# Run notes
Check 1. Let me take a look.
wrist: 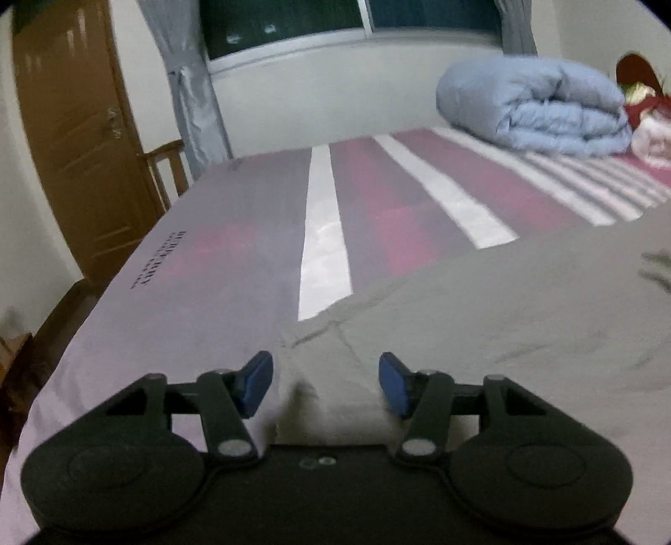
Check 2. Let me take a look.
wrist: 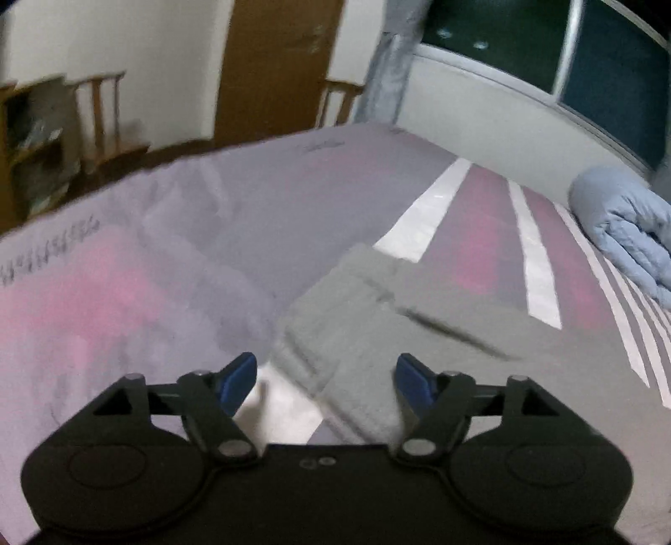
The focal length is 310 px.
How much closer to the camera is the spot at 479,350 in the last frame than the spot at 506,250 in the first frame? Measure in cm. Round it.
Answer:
9 centimetres
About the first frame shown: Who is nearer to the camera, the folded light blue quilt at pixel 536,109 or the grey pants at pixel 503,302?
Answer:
the grey pants
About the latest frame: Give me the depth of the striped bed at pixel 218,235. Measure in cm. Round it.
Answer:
30 centimetres
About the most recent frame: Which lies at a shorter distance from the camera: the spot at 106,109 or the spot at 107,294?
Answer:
the spot at 107,294
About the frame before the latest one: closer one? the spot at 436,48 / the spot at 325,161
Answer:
the spot at 325,161
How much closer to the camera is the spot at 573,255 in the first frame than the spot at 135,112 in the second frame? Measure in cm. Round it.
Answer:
111 centimetres
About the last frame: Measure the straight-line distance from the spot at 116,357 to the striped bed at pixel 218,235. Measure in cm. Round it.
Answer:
17 centimetres
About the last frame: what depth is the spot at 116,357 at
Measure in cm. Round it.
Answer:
17 centimetres
